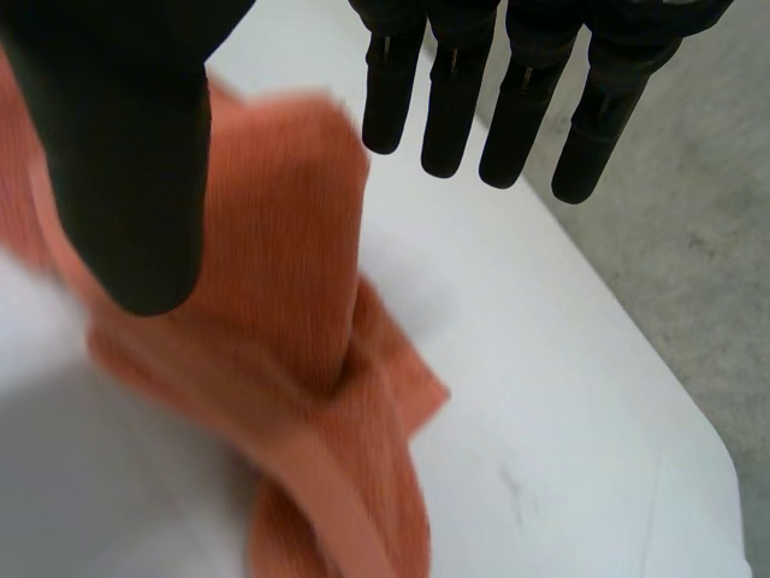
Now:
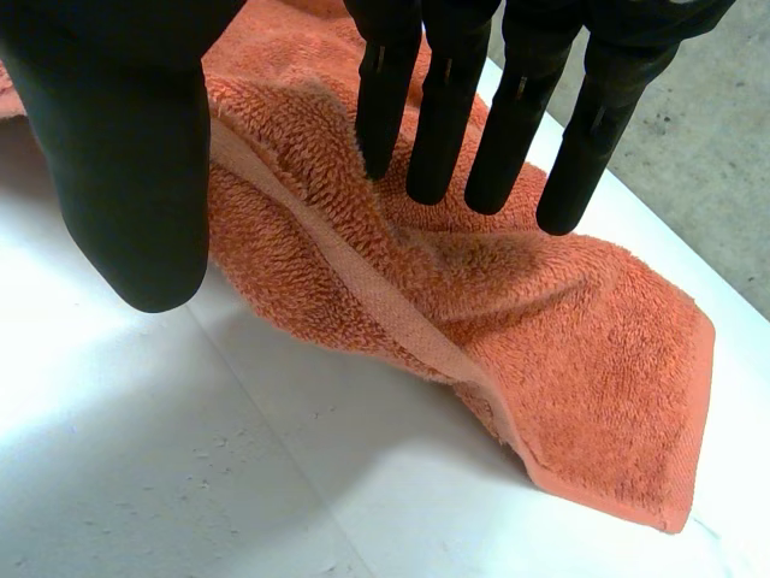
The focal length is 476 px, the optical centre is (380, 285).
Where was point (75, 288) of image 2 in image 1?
out of view
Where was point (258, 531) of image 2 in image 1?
[68, 469]
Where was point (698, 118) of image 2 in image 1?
hidden
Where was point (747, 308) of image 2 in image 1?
[610, 300]
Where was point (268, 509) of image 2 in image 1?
[83, 451]
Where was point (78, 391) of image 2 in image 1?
out of view
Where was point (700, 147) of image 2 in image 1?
hidden
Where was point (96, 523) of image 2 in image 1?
out of view
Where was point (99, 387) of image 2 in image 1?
out of view
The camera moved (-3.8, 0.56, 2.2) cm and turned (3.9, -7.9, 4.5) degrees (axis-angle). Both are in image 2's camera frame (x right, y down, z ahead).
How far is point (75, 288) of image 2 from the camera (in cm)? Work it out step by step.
In image 1: out of view, so can't triangulate
Depth ≈ 14.9 cm
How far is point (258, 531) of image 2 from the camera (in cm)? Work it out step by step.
In image 1: (68, 469)
Lens distortion: small
Without the rotation = (68, 469) rotated by (-3.9, 7.9, -4.5) degrees = (162, 513)
Shift in x = 162 - 258 = -96 px
Pixels from centre = 162 - 380 = -218 px
Depth = (focal length × move right - pixels from centre × move ahead) / shift = (476 × (-3.8) - (-218) × 2.2) / (-96) = (-1808.8 - (-479.6)) / (-96) = -1329.2 / (-96) = 13.8 cm
